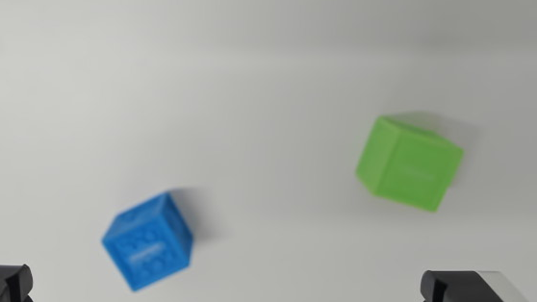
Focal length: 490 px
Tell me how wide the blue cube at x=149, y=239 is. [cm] 7.2 cm
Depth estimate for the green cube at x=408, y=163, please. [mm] 375 mm
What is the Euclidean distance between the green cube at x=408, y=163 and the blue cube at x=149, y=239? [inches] 8.4 in
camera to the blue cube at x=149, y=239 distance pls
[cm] 39.3 cm
